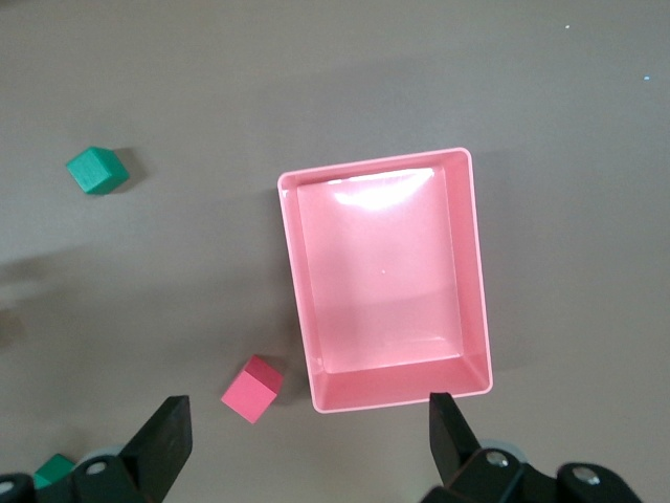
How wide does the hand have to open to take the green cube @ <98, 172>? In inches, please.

about 2.5 in

